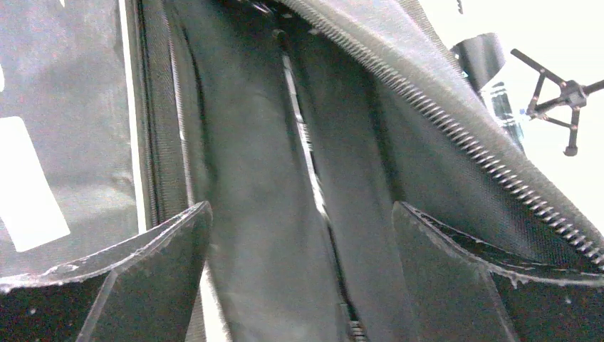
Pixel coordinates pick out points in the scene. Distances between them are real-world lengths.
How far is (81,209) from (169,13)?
0.533 feet

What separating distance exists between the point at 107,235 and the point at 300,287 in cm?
13.6

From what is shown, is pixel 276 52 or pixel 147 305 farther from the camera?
pixel 276 52

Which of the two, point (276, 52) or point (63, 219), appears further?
point (276, 52)

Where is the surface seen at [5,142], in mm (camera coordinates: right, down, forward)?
(-187, -18, 190)

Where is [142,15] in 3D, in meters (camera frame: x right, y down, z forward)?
(-0.127, -0.121, 0.235)

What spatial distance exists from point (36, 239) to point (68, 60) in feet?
0.40

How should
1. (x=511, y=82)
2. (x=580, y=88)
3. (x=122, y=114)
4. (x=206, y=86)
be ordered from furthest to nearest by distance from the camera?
(x=580, y=88), (x=511, y=82), (x=206, y=86), (x=122, y=114)

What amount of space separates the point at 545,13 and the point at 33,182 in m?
0.73

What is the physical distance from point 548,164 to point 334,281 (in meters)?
0.43

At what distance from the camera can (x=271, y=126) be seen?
0.796ft

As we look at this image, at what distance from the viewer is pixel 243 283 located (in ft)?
0.74

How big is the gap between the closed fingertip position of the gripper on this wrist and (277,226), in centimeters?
8.8

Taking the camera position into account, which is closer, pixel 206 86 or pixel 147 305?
pixel 147 305

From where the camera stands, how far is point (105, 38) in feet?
0.74

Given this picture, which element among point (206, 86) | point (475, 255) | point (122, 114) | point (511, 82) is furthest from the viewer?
point (511, 82)

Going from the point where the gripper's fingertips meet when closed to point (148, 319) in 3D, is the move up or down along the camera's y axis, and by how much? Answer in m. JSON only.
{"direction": "down", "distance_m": 0.024}

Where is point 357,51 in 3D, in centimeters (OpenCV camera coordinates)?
(1.6, -3.8, 9.8)

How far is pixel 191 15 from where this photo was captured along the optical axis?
247 millimetres

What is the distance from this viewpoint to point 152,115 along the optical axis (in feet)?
0.77

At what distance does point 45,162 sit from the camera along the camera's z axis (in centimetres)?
19.6

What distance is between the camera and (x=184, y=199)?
235 mm

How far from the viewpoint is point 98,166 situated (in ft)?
0.68

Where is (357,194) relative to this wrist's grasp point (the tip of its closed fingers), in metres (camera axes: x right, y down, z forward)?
(0.036, -0.003, 0.059)

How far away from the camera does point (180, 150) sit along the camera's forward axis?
24.1 centimetres

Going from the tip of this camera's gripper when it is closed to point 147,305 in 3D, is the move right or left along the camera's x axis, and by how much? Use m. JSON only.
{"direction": "left", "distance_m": 0.044}
